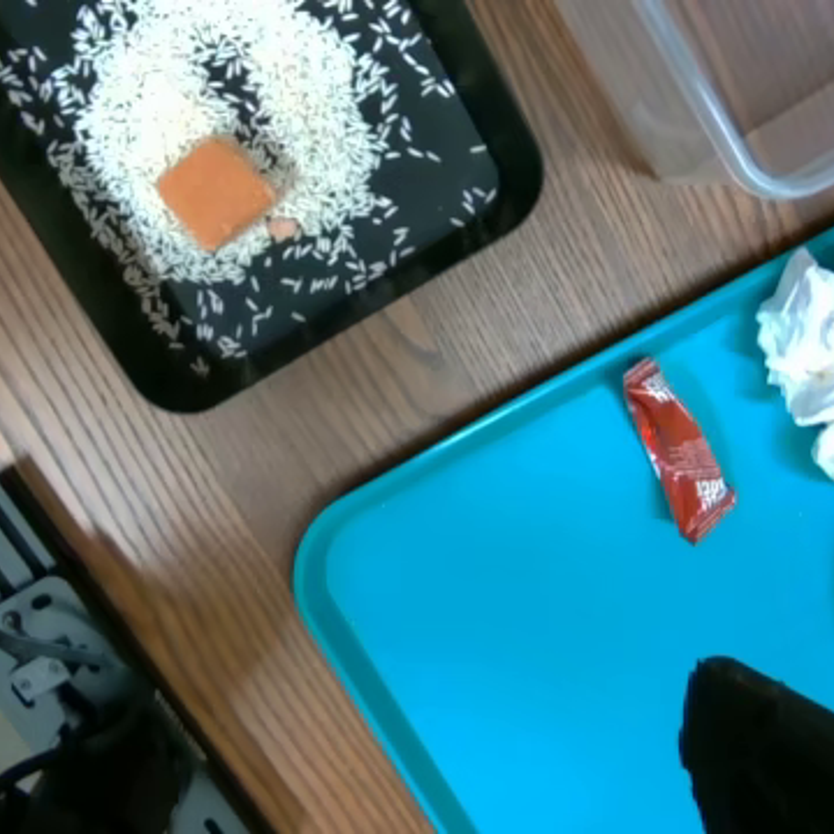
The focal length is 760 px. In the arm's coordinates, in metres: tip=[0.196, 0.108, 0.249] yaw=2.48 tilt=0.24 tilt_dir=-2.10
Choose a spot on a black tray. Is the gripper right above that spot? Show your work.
Black tray: pixel (344, 304)
Spot straight below the gripper: (345, 372)
Gap right in the image ≈ 0.000 m
Gap up in the image ≈ 0.031 m
Image right, in the arm's axes = (cos(yaw), sin(yaw)) = (cos(2.48), sin(2.48)) = (-0.789, 0.614)
Image up, in the arm's axes = (-sin(yaw), cos(yaw)) = (-0.614, -0.789)
Move = gap right × image right + gap up × image up = 0.000 × (-0.789, 0.614) + 0.031 × (-0.614, -0.789) = (-0.019, -0.024) m
Target = tip + move = (0.196, 0.108) + (-0.019, -0.024) = (0.177, 0.084) m
Length of the move = √((-0.019)² + (-0.024)²) = 0.031 m
Lined up (within 0.02 m)? 0.031 ≥ 0.02, so no
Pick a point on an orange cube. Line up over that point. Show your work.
Orange cube: pixel (216, 188)
Spot straight below the gripper: (345, 372)
Gap right in the image ≈ -0.053 m
Gap up in the image ≈ 0.079 m
Image right, in the arm's axes = (cos(yaw), sin(yaw)) = (cos(2.48), sin(2.48)) = (-0.789, 0.614)
Image up, in the arm's axes = (-sin(yaw), cos(yaw)) = (-0.614, -0.789)
Move = gap right × image right + gap up × image up = -0.053 × (-0.789, 0.614) + 0.079 × (-0.614, -0.789) = (-0.007, -0.095) m
Target = tip + move = (0.196, 0.108) + (-0.007, -0.095) = (0.189, 0.013) m
Length of the move = √((-0.007)² + (-0.095)²) = 0.095 m
Lined up to begin with (within 0.02 m)? 0.095 ≥ 0.02, so no
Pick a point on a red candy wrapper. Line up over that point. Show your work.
Red candy wrapper: pixel (700, 496)
Spot straight below the gripper: (345, 372)
Gap right in the image ≈ 0.159 m
Gap up in the image ≈ -0.049 m
Image right, in the arm's axes = (cos(yaw), sin(yaw)) = (cos(2.48), sin(2.48)) = (-0.789, 0.614)
Image up, in the arm's axes = (-sin(yaw), cos(yaw)) = (-0.614, -0.789)
Move = gap right × image right + gap up × image up = 0.159 × (-0.789, 0.614) + (-0.049) × (-0.614, -0.789) = (-0.095, 0.136) m
Target = tip + move = (0.196, 0.108) + (-0.095, 0.136) = (0.101, 0.244) m
Length of the move = √((-0.095)² + 0.136²) = 0.166 m
Lined up to begin with (within 0.02 m)? 0.166 ≥ 0.02, so no
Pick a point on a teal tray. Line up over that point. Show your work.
Teal tray: pixel (515, 603)
Spot straight below the gripper: (345, 372)
Gap right in the image ≈ 0.085 m
Gap up in the image ≈ -0.111 m
Image right, in the arm's axes = (cos(yaw), sin(yaw)) = (cos(2.48), sin(2.48)) = (-0.789, 0.614)
Image up, in the arm's axes = (-sin(yaw), cos(yaw)) = (-0.614, -0.789)
Move = gap right × image right + gap up × image up = 0.085 × (-0.789, 0.614) + (-0.111) × (-0.614, -0.789) = (0.001, 0.140) m
Target = tip + move = (0.196, 0.108) + (0.001, 0.140) = (0.197, 0.248) m
Length of the move = √(0.001² + 0.140²) = 0.140 m
Lined up to begin with (within 0.02 m)? 0.140 ≥ 0.02, so no
